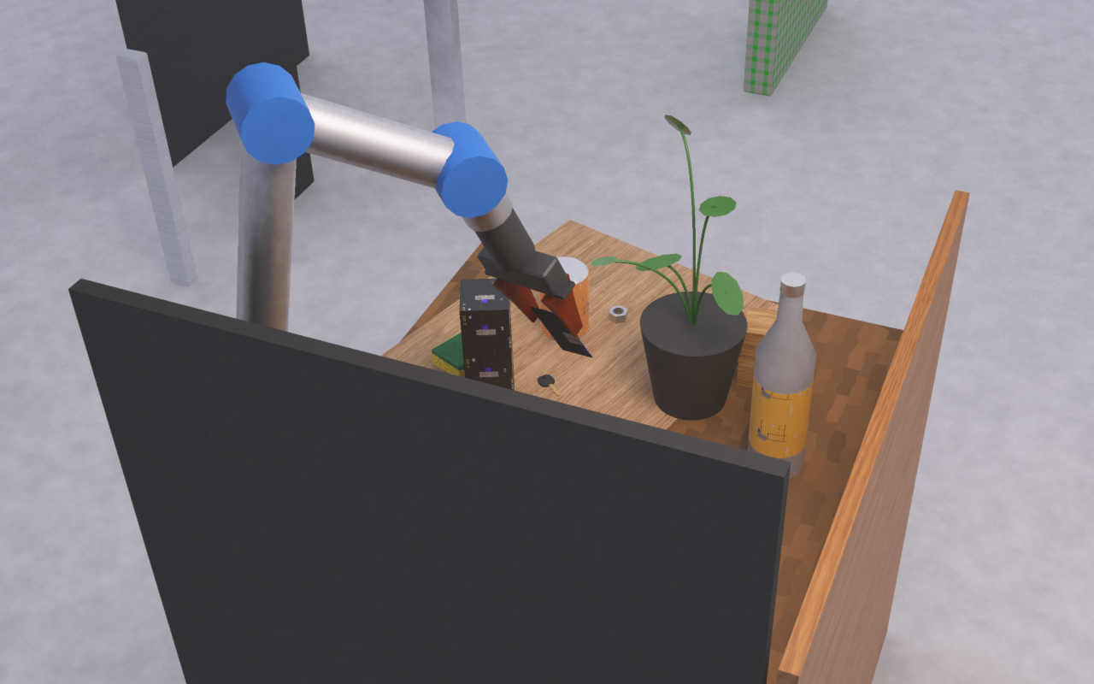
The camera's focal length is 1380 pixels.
In camera coordinates, the nut at (618,314) has a depth of 213 cm.
The key at (548,382) is at a depth of 200 cm.
The picture puts the spot at pixel (702,56) at a depth of 431 cm.
The picture puts the bottle at (784,381) at a depth of 173 cm.
Of the box at (486,333) and the spot at pixel (86,62), the one farther from the camera is the spot at pixel (86,62).
Given the spot at pixel (750,378) and the spot at pixel (525,591), the farther one from the lens is the spot at pixel (750,378).
